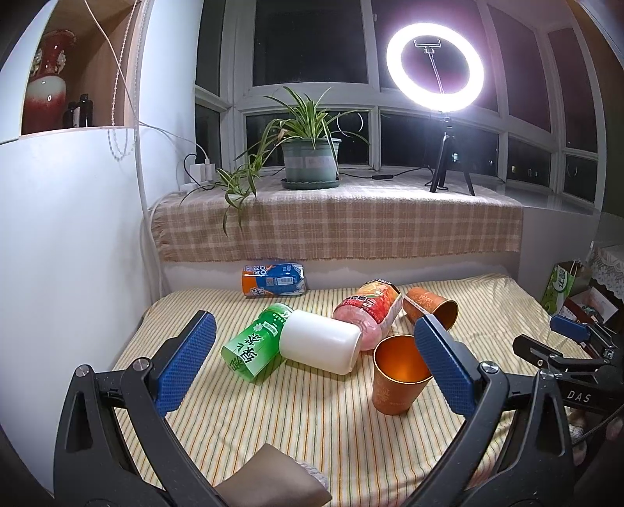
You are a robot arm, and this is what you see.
Please report the distance between the lens and the point at (385,302).
Answer:
roughly 0.327 m
How far back from the lens is the point at (225,222)?
Answer:
roughly 0.464 m
What's the range from the camera to the point at (258,232)?
Answer:
roughly 0.476 m
Along the camera's optical axis, how much farther is the point at (285,59) than the point at (142,206)?
Answer:
roughly 0.492 m
